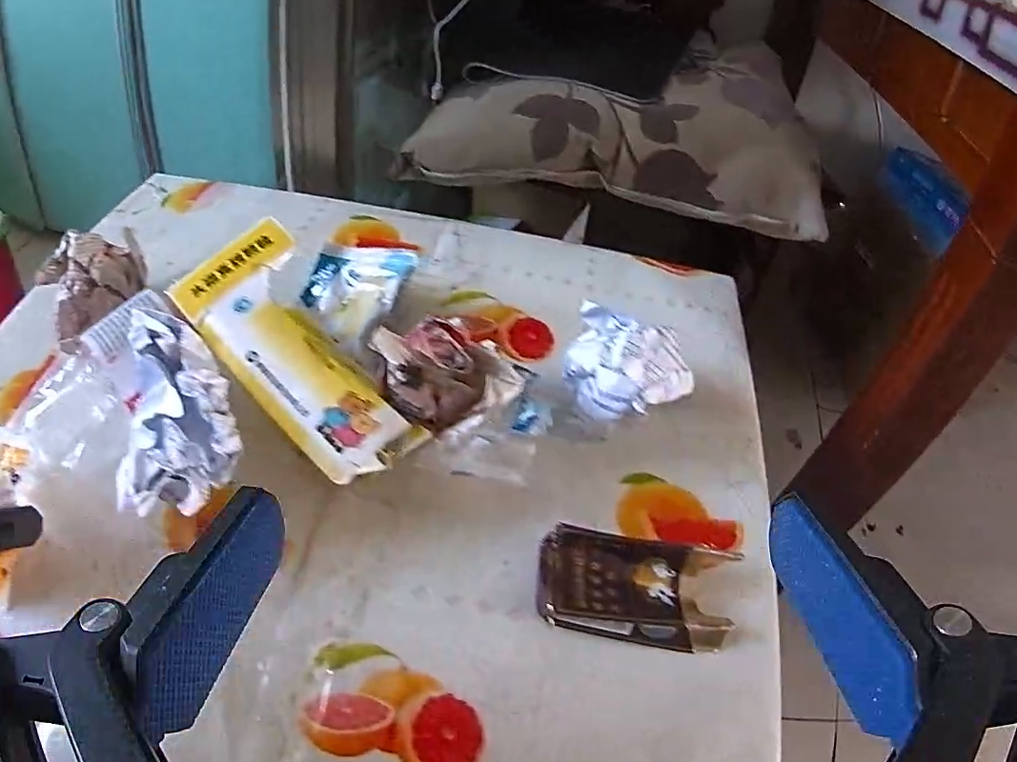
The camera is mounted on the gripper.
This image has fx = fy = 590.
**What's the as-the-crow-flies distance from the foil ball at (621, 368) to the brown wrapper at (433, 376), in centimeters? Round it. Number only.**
9

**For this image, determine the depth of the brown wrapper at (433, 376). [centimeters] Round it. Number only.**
27

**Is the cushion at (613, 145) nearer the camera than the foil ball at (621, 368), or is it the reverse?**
foil ball

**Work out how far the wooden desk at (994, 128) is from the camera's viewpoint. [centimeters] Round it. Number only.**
30

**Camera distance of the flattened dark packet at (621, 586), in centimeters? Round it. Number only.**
25

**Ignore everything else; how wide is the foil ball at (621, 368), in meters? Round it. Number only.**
0.07

